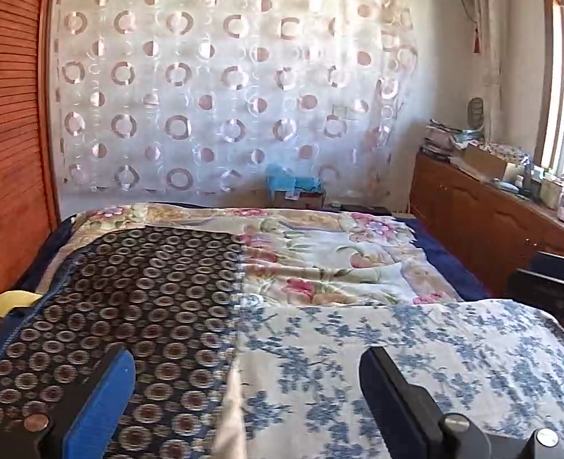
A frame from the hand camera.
Input: In this photo, does pixel x=350, y=410 lie less than 0.36 m from the point the shot was taken from?
Output: yes
Input: In this photo, does pixel x=180, y=207 lie less than 0.6 m from the point the shot was taken from?
Output: no
Input: In this photo, does pixel x=26, y=251 lie less than 0.54 m from the point the shot was taken from?
Output: no
Input: In this photo, does pixel x=494, y=425 lie less than 0.2 m from the point the shot was taken from?
Output: no
Input: In this photo, does pixel x=159, y=310 lie less than 0.36 m from the point the shot was taken from?
Output: yes
Input: In this photo, does pixel x=226, y=343 lie less than 0.1 m from the point the shot was taken from?
Output: no
Input: Depth reading at pixel x=243, y=3 in m?
Output: 1.568
Input: Roughly how far is pixel x=159, y=310 from pixel x=350, y=410 in the actual scene in m?
Output: 0.177
